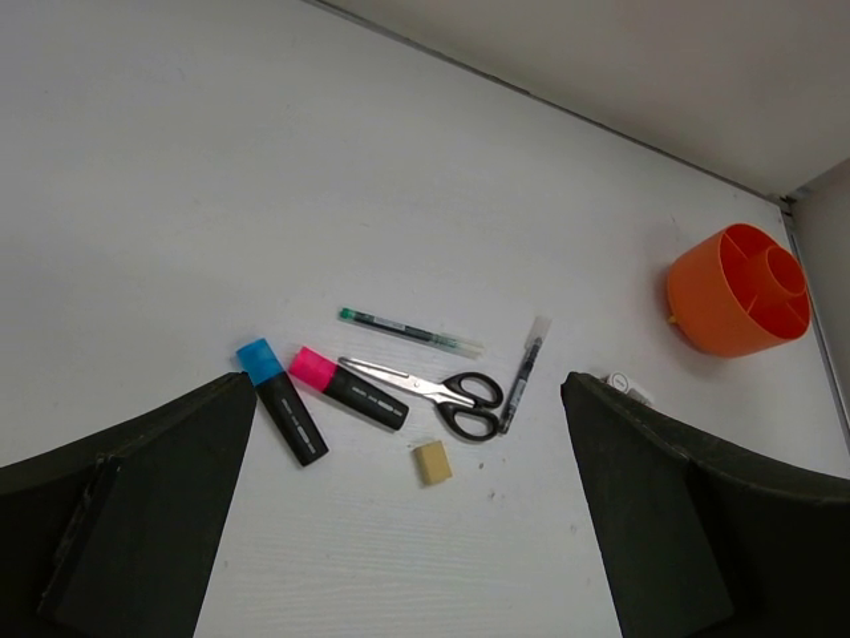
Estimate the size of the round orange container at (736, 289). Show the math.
Real size ≈ 13.6 cm
Edges: (717, 234), (755, 350)
Apparent size = sqrt((755 - 717)^2 + (350 - 234)^2) = 122 px
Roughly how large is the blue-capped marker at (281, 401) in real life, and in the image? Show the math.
Real size ≈ 10.2 cm
Edges: (249, 344), (315, 460)
Apparent size = sqrt((315 - 249)^2 + (460 - 344)^2) = 133 px
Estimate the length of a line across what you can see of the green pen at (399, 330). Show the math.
Real size ≈ 14.2 cm
Edges: (338, 314), (481, 352)
Apparent size = sqrt((481 - 338)^2 + (352 - 314)^2) = 148 px
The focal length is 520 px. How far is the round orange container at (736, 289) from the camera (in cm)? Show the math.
Distance = focal length * real size / apparent size = 520 * 13.6 / 122 = 58.0 cm
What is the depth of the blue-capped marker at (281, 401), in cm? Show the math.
Distance = focal length * real size / apparent size = 520 * 10.2 / 133 = 39.9 cm
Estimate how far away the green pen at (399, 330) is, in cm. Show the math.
Distance = focal length * real size / apparent size = 520 * 14.2 / 148 = 49.9 cm
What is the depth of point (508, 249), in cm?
57.1
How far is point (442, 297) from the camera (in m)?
0.512
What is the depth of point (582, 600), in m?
0.455
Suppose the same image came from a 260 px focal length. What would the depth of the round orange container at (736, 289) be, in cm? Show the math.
Distance = focal length * real size / apparent size = 260 * 13.6 / 122 = 29.0 cm
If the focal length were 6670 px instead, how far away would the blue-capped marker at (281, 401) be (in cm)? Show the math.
Distance = focal length * real size / apparent size = 6670 * 10.2 / 133 = 511.5 cm
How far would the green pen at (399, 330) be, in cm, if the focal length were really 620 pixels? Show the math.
Distance = focal length * real size / apparent size = 620 * 14.2 / 148 = 59.5 cm
